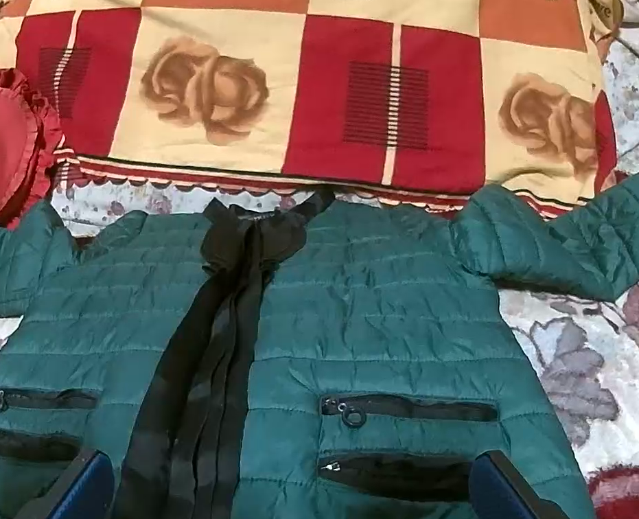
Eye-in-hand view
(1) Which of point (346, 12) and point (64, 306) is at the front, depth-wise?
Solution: point (64, 306)
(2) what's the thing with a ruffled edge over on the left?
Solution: a red ruffled cushion or piece of fabric, partly cut off
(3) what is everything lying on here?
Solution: a floral-patterned bedspread or blanket
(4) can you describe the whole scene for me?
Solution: a green quilted jacket with black trim and zip pockets is spread out on a floral cloth. behind it is a red, cream and orange checked fabric item with brown roses on it, and something red with a ruffled edge sits at the left. two dark blue and black gripper tips poke in from the bottom.
